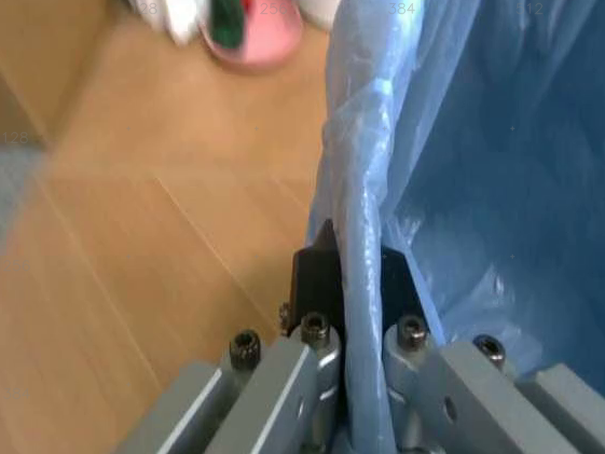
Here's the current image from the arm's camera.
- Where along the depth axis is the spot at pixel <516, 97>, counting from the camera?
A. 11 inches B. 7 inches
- B
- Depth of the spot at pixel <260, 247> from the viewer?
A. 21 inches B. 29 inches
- A
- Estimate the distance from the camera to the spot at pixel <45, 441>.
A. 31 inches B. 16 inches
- B
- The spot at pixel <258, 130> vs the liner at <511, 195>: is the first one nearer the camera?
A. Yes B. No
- B
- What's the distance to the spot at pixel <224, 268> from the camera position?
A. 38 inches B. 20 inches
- B
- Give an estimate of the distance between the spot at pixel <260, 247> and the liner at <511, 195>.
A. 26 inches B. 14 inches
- B
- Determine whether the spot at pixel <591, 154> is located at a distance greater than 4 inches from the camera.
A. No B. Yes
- B
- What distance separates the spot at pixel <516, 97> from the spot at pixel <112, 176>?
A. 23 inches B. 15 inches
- A
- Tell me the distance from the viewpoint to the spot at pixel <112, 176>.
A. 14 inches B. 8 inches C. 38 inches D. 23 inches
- D
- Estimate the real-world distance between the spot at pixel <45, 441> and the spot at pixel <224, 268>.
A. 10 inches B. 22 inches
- A
